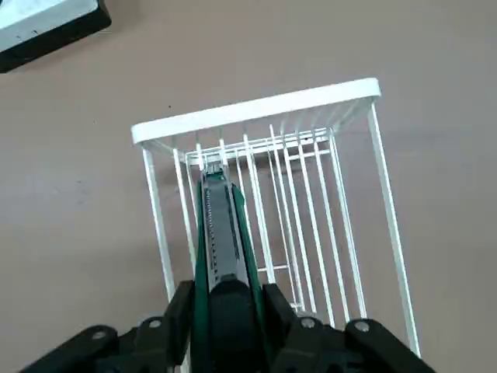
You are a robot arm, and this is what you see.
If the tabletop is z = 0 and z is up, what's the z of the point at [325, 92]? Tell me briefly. Its height is 0.177 m.
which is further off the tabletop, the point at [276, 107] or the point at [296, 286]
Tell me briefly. It's the point at [276, 107].
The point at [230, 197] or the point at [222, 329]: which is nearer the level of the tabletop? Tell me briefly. The point at [230, 197] is lower.
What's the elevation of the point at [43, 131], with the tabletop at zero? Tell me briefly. It's 0.000 m up.
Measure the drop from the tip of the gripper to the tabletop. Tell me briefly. I'd estimate 0.225 m.
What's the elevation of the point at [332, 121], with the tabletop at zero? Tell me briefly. Its height is 0.016 m.
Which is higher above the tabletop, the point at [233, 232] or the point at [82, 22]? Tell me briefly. It's the point at [233, 232].
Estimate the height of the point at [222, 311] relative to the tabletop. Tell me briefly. Its height is 0.262 m.
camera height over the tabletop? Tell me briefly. The camera is at 0.382 m.
